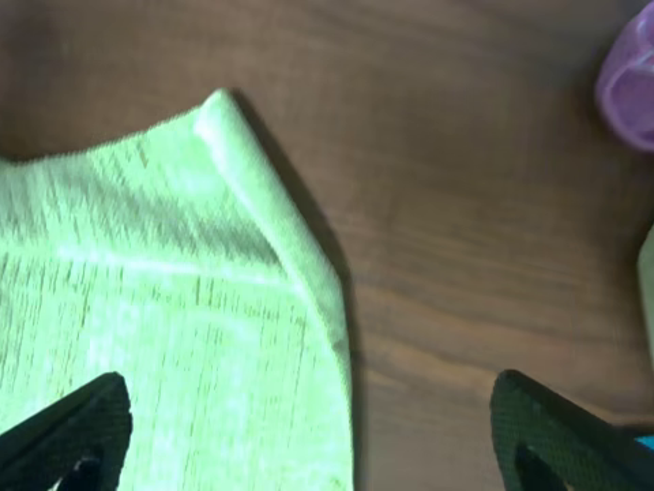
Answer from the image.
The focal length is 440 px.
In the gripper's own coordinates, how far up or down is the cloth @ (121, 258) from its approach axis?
41 mm down
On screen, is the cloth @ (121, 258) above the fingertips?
yes
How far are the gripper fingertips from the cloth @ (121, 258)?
about 189 mm
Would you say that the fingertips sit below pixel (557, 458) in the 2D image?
no
